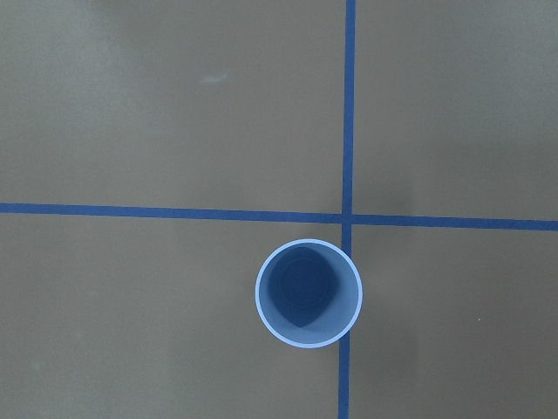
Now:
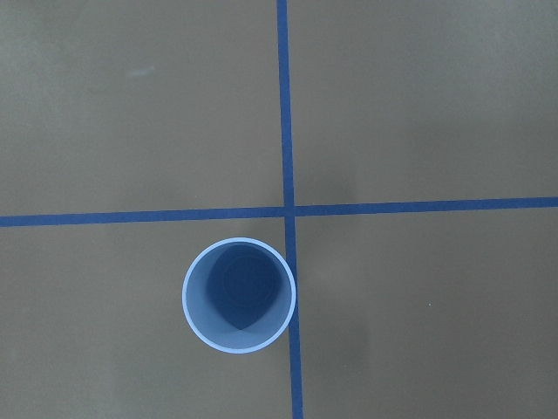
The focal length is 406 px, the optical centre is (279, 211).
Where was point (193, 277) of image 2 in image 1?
[265, 273]
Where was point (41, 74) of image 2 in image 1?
[122, 76]
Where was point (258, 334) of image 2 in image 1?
[319, 333]
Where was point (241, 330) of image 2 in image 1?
[300, 328]
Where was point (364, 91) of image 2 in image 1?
[425, 108]
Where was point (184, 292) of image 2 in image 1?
[257, 287]
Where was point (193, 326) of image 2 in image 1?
[264, 319]
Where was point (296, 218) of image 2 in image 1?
[353, 226]
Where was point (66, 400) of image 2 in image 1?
[125, 383]
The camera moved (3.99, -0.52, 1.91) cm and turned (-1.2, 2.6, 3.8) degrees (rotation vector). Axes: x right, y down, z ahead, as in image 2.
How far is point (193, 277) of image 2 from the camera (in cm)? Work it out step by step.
Same point in image 1: (265, 273)
Lens distortion: small
Without the rotation = (265, 273) rotated by (1.2, -2.6, -3.8) degrees = (250, 266)
Parallax in x = 250 - 193 = 57 px
Pixels from centre = 250 - 279 = -29 px
Depth = (focal length * move right - pixels from centre * move ahead) / parallax = (406 * 3.99 - (-29) * 1.91) / 57 = (1619.94 - (-55.39)) / 57 = 1675.33 / 57 = 29.4 cm
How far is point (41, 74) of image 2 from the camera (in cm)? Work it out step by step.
Same point in image 1: (122, 76)
Lens distortion: small
Without the rotation = (122, 76) rotated by (1.2, -2.6, -3.8) degrees = (90, 75)
Parallax in x = 90 - 41 = 49 px
Pixels from centre = 90 - 279 = -189 px
Depth = (focal length * move right - pixels from centre * move ahead) / parallax = (406 * 3.99 - (-189) * 1.91) / 49 = (1619.94 - (-360.99)) / 49 = 1980.93 / 49 = 40.4 cm
